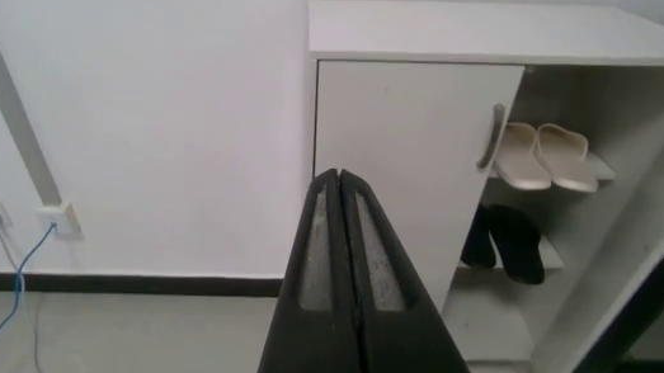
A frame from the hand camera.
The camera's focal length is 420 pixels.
farther object (the spot at pixel column 422, row 81 | the spot at pixel column 74, row 344) - the spot at pixel column 74, row 344
distance from the spot at pixel column 396, row 118 to the spot at pixel column 479, row 127 - 9.9 cm
the spot at pixel column 422, row 81 to the spot at pixel column 74, row 344 straight line - 92.3 cm
distance from camera to the spot at pixel column 99, row 41 - 64.0 cm
the spot at pixel column 396, row 118 camera distance - 47.3 cm
